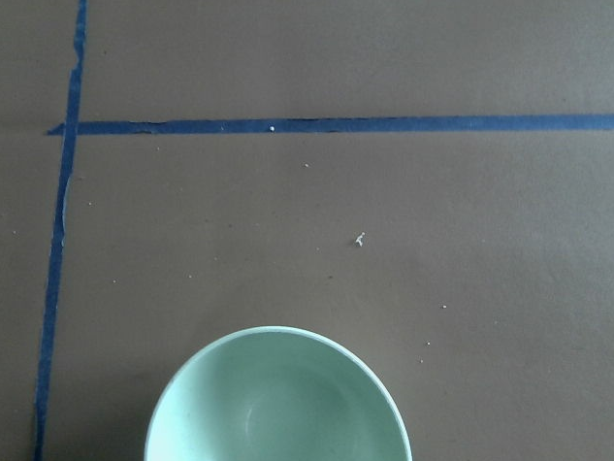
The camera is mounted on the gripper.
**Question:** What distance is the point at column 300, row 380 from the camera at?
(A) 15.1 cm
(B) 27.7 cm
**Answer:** B

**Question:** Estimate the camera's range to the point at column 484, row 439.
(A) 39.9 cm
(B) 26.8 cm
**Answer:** B

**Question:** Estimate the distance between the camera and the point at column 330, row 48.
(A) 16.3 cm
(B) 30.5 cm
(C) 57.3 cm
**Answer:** B

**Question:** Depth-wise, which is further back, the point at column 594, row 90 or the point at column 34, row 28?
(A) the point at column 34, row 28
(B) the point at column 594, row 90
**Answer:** A

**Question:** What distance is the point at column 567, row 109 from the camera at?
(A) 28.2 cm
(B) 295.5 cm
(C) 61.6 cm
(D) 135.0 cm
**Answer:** A

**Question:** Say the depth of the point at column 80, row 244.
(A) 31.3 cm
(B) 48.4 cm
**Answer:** A

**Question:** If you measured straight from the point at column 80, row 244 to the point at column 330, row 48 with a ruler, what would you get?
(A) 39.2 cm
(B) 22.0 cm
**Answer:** B

